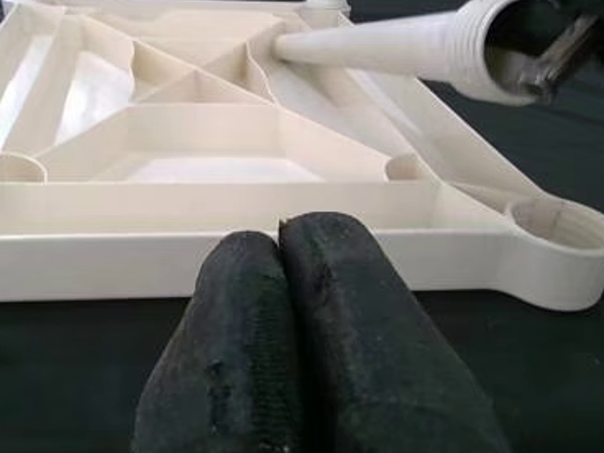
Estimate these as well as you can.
The z-distance from the camera to pixel x=43, y=77 is 18.3 inches.
The z-distance from the camera to pixel x=220, y=12 is 25.8 inches.
The z-distance from the camera to pixel x=210, y=324 is 2.8 inches.
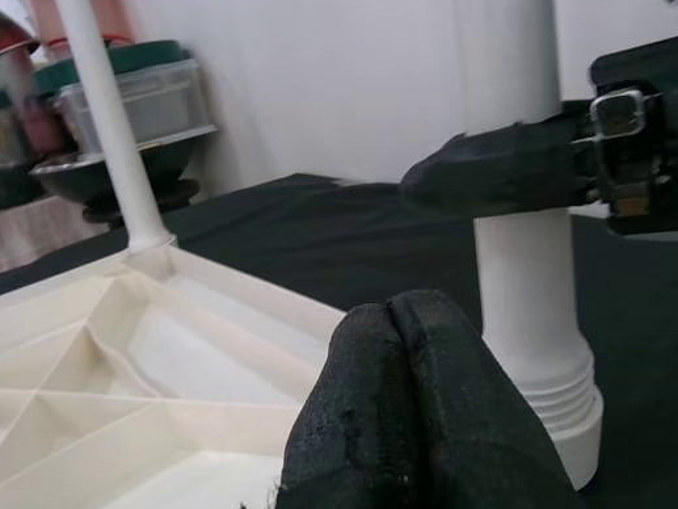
The z-distance from the camera to pixel x=585, y=420 is 8.5 inches.
The z-distance from the camera to pixel x=677, y=181 is 5.9 inches.
The z-distance from the camera to pixel x=547, y=467 is 2.3 inches.
